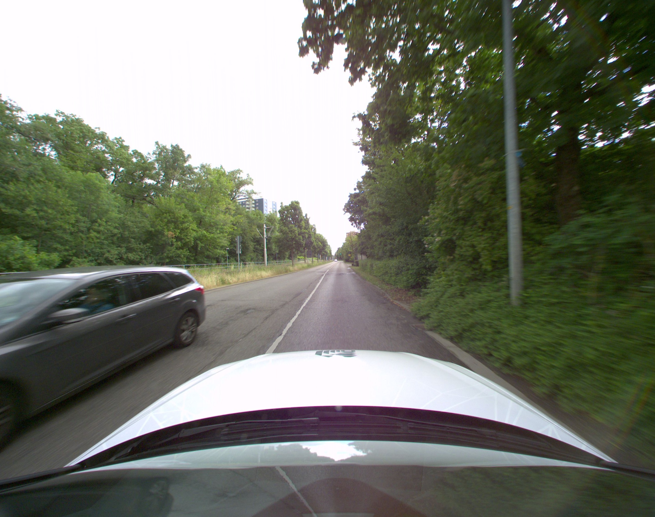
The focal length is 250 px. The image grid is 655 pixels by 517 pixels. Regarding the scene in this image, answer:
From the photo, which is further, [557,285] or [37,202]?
[37,202]

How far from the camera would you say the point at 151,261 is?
101ft

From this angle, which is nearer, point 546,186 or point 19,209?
point 546,186

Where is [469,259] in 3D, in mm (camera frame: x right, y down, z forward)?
(3011, 47, 5377)

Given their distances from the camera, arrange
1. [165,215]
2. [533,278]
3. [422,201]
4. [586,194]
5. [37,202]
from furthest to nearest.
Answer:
[165,215] → [37,202] → [422,201] → [586,194] → [533,278]

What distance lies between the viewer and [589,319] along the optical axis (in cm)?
272

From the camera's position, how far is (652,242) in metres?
2.64

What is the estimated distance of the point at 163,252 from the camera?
3891 cm

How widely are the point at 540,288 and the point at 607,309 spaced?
2.92ft

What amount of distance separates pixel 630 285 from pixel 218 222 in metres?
43.6

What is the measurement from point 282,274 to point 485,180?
22476 millimetres

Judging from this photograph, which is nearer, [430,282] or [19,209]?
[430,282]

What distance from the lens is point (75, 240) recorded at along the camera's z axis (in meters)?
24.3

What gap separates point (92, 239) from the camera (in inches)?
1092

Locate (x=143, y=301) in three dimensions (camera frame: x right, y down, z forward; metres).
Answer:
(-2.73, 0.64, 3.55)

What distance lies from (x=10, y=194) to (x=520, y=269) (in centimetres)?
3584

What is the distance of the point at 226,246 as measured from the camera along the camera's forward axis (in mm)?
45104

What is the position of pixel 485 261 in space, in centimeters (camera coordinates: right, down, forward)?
(334, 9, 534)

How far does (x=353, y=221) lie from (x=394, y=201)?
19.0 metres

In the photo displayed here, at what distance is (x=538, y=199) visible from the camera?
5.17m

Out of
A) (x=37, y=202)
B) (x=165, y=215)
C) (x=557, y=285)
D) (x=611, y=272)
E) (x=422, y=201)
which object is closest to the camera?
(x=611, y=272)

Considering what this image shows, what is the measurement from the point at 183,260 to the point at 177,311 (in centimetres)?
3652

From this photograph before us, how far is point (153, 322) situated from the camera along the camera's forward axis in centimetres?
363
